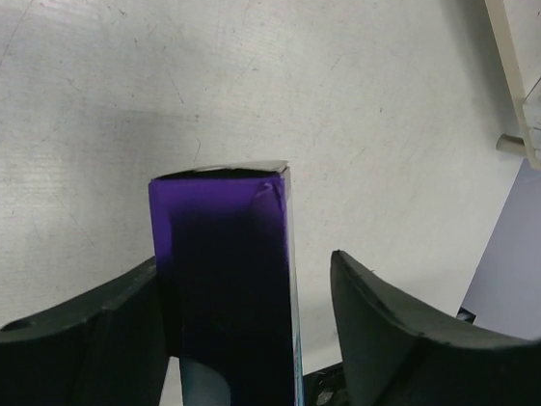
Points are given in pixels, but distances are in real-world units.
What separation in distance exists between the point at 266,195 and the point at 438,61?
0.381 m

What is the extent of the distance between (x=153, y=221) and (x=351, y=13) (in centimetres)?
28.7

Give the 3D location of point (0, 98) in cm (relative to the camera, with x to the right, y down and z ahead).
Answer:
(-15.2, -5.9, 21.3)

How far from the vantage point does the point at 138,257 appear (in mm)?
298

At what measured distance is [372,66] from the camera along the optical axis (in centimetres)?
35.6

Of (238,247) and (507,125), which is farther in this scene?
(507,125)

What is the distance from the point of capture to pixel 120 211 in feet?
0.905

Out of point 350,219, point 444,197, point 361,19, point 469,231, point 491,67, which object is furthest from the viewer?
point 469,231

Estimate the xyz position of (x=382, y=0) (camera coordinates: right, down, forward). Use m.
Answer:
(0.098, -0.177, 0.334)

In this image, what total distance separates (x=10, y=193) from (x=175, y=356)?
0.600 feet

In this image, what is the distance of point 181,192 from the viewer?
0.344 feet

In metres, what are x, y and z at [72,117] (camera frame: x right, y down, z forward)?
(-0.123, -0.053, 0.236)

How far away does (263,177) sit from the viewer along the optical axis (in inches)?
3.97

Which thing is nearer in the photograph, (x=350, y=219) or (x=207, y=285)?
(x=207, y=285)

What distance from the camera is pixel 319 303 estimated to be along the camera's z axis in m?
0.451

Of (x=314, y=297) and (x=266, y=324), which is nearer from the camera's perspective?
(x=266, y=324)

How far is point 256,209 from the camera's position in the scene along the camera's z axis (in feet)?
0.335

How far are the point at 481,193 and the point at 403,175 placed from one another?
0.679 feet

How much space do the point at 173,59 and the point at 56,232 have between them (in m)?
0.142

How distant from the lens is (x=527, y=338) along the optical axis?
0.655 m

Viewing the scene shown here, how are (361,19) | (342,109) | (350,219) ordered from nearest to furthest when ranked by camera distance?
(361,19)
(342,109)
(350,219)

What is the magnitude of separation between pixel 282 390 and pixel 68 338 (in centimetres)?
6.9

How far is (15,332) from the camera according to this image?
0.213ft
